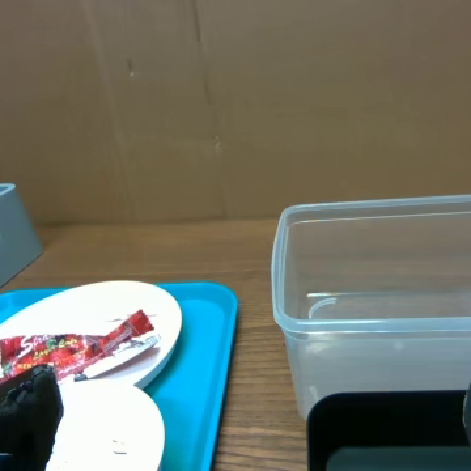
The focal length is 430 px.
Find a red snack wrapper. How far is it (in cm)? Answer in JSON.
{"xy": [71, 352], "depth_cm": 36.1}
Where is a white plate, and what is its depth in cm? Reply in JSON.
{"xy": [85, 312], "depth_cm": 43.2}
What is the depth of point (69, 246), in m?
0.625
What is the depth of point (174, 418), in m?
0.321
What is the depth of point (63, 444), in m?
0.284
